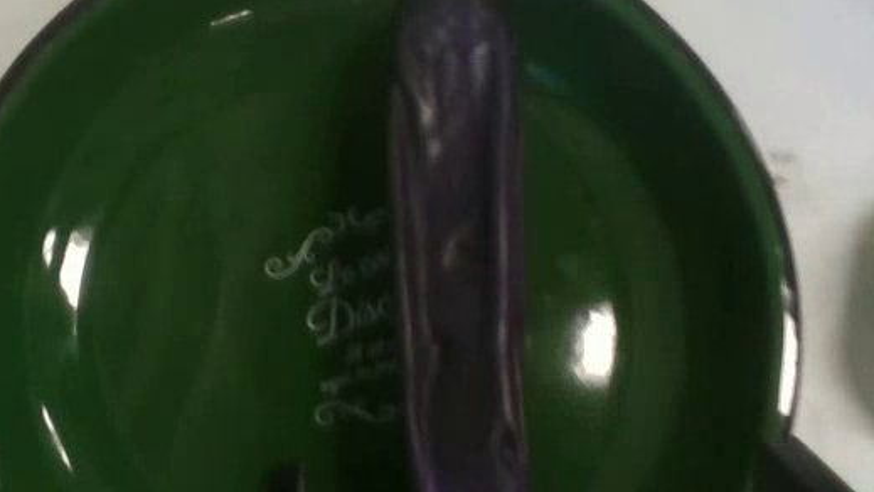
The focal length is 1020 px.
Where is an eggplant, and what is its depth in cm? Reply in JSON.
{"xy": [462, 309], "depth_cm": 24.8}
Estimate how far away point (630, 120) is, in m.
0.283
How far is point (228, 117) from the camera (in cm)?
29.1
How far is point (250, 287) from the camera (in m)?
0.284
